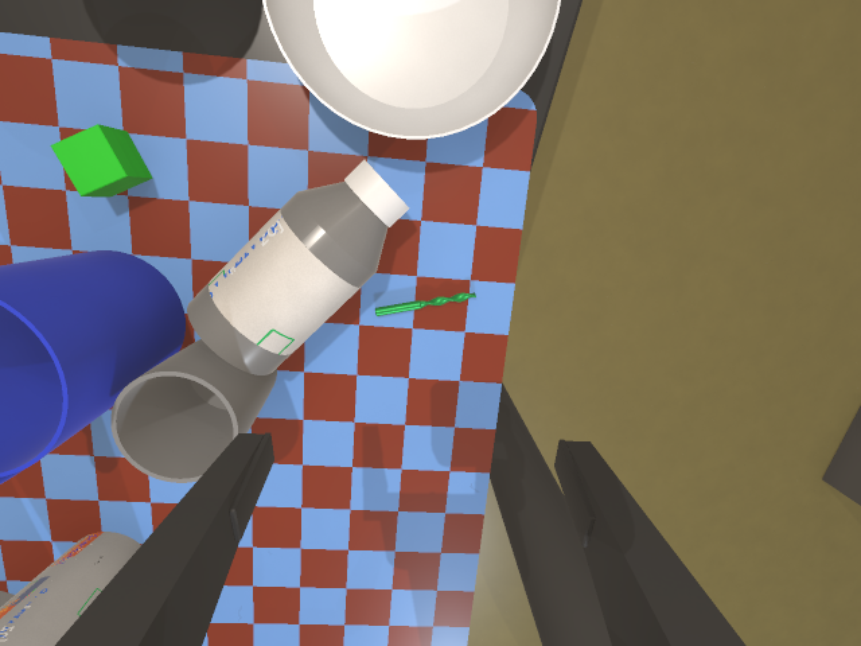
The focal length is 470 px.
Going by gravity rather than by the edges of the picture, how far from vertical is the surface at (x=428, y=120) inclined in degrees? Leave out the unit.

39

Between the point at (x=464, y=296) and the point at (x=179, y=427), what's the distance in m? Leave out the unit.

0.159

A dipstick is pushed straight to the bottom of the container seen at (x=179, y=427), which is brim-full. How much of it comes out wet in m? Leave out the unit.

0.064

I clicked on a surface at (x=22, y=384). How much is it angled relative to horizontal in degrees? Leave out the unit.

90

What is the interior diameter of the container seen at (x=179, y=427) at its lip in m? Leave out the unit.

0.047

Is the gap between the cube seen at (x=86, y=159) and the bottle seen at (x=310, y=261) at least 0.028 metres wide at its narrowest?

yes

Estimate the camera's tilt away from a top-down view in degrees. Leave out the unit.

15

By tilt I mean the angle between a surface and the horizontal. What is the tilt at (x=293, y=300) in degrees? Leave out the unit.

19

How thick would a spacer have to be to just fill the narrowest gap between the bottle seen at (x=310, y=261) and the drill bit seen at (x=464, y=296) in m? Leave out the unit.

0.021

